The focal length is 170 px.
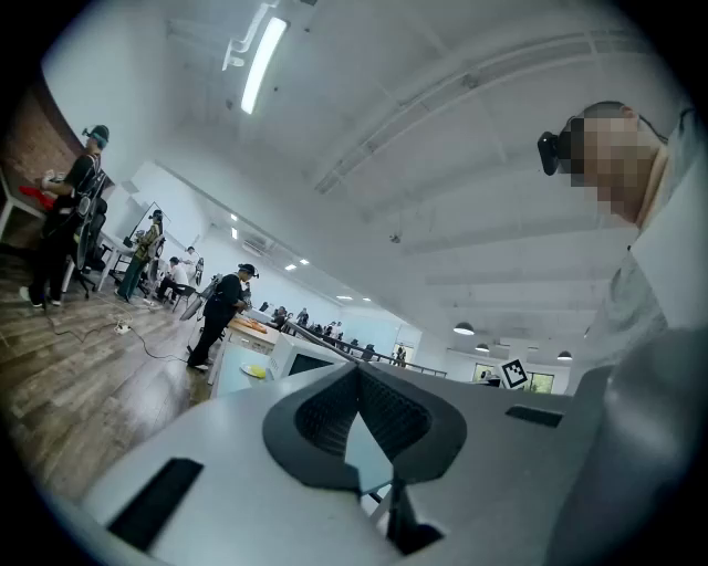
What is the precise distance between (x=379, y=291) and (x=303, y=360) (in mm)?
3383

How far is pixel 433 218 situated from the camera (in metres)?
2.95

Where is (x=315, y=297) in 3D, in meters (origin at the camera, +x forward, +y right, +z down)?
(6.549, -1.560, 0.670)

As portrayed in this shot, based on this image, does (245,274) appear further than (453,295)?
No

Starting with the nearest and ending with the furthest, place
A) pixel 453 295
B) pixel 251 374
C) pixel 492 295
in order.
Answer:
pixel 251 374 → pixel 492 295 → pixel 453 295

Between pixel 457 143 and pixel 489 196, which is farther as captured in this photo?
pixel 489 196

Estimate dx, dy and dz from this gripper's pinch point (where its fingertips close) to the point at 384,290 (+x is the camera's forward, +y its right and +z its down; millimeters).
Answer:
(4103, 753, 176)

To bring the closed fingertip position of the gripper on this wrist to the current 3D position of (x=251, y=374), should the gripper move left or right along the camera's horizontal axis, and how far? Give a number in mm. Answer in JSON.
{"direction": "left", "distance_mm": 569}

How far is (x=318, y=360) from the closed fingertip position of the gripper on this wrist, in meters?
0.96

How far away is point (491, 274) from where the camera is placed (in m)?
3.44

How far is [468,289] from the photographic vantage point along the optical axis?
4279 millimetres

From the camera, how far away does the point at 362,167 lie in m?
2.43

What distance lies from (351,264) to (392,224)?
1292 mm

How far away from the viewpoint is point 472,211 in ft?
7.96

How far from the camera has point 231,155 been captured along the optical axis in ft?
6.59

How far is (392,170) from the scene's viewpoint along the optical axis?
7.658 ft

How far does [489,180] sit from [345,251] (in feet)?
9.35

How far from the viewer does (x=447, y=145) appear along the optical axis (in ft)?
5.40

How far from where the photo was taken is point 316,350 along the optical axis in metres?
0.99

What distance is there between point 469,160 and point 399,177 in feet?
3.58

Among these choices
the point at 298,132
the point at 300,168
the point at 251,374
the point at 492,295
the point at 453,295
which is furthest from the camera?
the point at 453,295

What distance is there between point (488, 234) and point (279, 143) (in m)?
4.17

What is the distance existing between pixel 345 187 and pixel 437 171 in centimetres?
166.4

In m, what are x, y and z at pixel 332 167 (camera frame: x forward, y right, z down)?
(2.476, -0.376, -1.925)

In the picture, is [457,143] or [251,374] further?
[457,143]

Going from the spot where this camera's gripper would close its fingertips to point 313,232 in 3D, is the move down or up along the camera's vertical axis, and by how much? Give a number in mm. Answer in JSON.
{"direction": "up", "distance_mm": 972}

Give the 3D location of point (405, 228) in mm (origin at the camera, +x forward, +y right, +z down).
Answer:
(3501, 1120, -1176)
